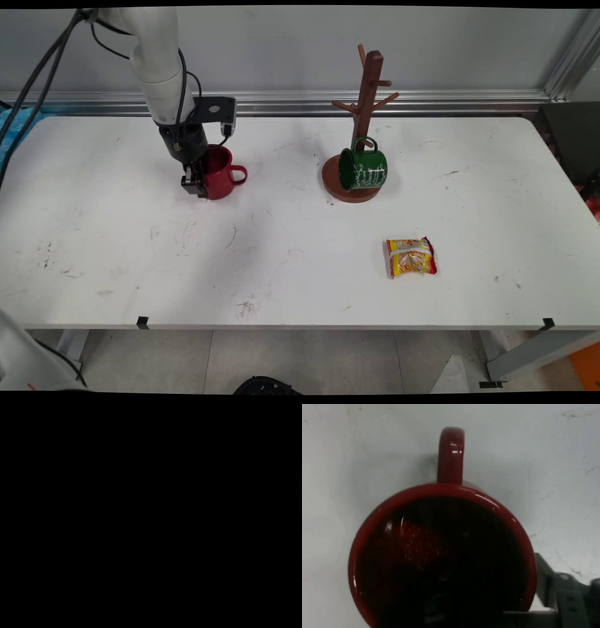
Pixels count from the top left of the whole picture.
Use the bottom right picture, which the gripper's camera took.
Pixel (x=335, y=600) sits deeper in the scene than pixel (x=359, y=411), by 3.9 cm.
As far as I can tell, pixel (x=468, y=470) is 21.0 cm from the camera.
From the viewpoint of this photo, pixel (x=592, y=564) is 22.4 cm away.
The distance between the lens and pixel (x=376, y=443) is 20.7 cm.
The depth of pixel (x=548, y=554) is 22.4 cm.
The camera depth at pixel (x=413, y=434) is 20.5 cm.
